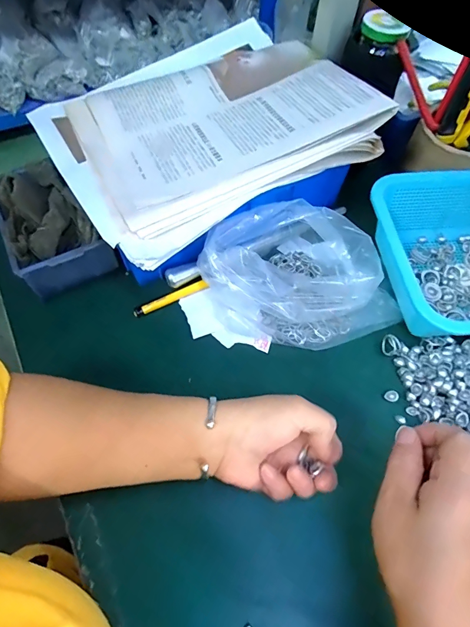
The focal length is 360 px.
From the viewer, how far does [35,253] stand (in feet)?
1.213

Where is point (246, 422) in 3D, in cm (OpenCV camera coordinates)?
(0.8, 7.7, 25.6)

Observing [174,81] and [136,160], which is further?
[174,81]

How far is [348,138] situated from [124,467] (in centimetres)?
34.2

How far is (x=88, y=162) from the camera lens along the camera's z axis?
0.359m

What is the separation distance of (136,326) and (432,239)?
0.366 m

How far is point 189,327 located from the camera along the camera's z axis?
0.377 metres

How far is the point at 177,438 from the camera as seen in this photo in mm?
258

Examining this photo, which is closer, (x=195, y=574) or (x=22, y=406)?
(x=22, y=406)

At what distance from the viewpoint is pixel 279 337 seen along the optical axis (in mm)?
374

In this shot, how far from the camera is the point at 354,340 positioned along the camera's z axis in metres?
0.380

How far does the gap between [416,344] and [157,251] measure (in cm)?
27.8

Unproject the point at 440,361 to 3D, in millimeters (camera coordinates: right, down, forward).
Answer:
(202, 47, 356)

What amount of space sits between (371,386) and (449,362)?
8.0cm

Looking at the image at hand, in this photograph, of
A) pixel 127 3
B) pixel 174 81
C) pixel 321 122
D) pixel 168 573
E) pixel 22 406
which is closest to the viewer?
pixel 22 406

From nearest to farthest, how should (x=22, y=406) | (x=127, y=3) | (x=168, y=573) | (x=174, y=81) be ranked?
(x=22, y=406) < (x=168, y=573) < (x=174, y=81) < (x=127, y=3)

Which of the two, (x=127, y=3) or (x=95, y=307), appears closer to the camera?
(x=95, y=307)

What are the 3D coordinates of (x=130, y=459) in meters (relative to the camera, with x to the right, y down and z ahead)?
(-0.074, 0.103, 0.255)

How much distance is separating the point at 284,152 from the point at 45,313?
303 millimetres

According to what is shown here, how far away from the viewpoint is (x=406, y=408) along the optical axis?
1.129 feet

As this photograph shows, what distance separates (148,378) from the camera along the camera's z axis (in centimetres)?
35.8

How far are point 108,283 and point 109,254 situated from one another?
38mm

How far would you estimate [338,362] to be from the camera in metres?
0.368
